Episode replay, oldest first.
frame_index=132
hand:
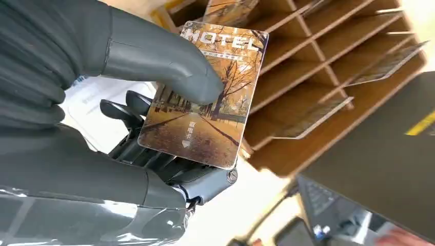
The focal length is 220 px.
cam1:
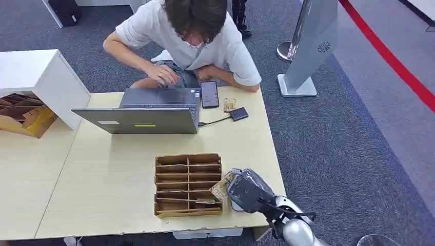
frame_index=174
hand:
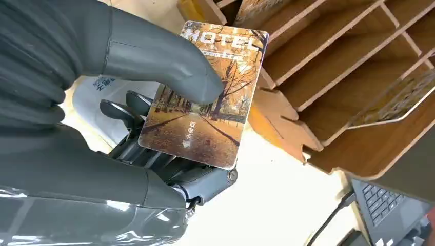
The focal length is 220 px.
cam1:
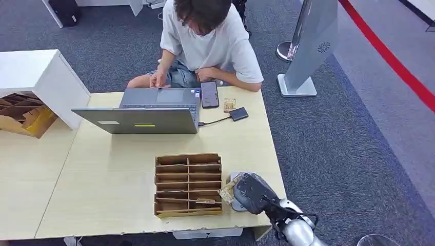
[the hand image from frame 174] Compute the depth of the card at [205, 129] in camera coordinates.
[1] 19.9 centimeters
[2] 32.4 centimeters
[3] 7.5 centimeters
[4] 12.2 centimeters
4

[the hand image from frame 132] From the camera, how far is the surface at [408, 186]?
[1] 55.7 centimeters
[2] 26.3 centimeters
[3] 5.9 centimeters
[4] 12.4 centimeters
2

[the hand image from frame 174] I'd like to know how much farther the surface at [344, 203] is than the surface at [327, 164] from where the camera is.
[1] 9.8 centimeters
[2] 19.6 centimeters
2

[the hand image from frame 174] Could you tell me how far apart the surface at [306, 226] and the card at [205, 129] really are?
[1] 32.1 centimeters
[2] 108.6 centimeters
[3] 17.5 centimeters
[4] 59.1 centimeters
1

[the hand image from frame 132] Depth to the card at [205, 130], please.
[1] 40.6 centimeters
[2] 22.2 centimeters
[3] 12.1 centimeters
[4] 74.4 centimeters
3

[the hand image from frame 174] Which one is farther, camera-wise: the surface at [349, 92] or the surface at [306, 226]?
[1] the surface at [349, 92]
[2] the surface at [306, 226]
2

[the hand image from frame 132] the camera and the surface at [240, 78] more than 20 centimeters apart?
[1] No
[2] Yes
1

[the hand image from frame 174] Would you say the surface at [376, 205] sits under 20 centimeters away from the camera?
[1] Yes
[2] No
2

